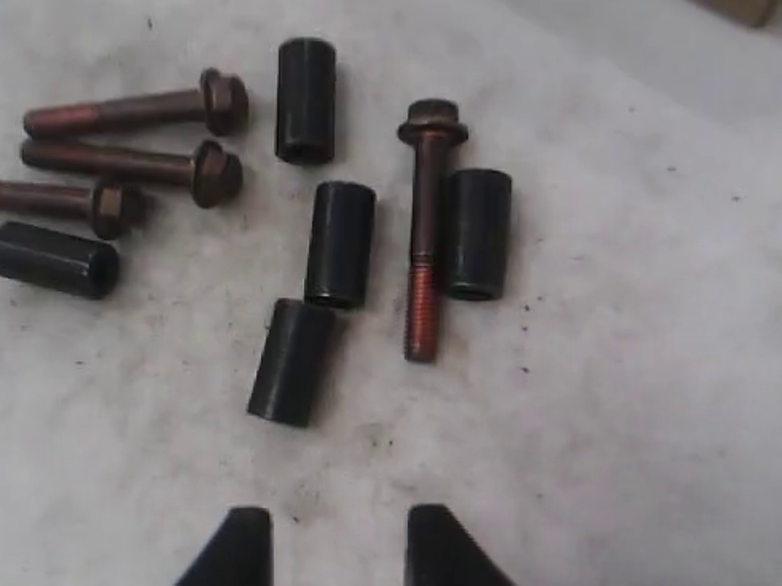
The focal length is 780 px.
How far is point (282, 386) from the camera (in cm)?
20.2
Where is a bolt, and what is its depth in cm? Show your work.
Location: (432, 129)
Opposite edges: (433, 99), (433, 362)
Size in the image = 362 - 99 = 263 px
True size ≈ 7.0 cm
Distance from the camera = focal length · true size / size in the image = 780 · 7.0 / 263 = 20.8 cm
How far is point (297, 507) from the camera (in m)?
0.212
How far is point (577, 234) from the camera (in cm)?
21.0
